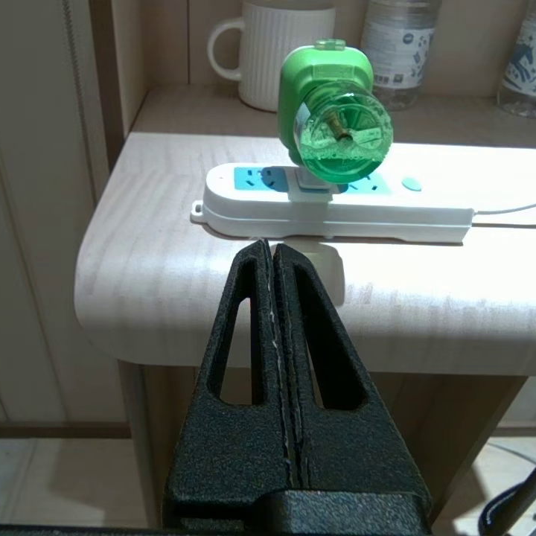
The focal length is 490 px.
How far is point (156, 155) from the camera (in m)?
0.39
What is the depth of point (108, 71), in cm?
37.9
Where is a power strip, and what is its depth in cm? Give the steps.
Pixel: (339, 211)
Opposite edges: (203, 199), (471, 206)
Size in the image = sqrt((471 - 203)**2 + (206 - 199)**2) = 268 px
Real size ~ 16.1 cm
Distance from the camera = focal length * real size / size in the image = 490 * 16.1 / 268 = 29.4 cm
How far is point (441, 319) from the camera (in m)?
0.28
